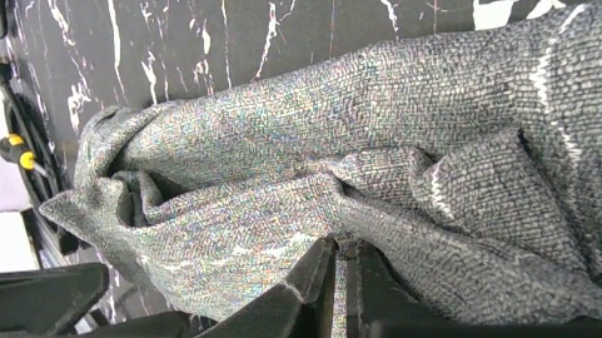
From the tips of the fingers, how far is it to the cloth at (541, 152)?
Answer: That's about 7.1 centimetres.
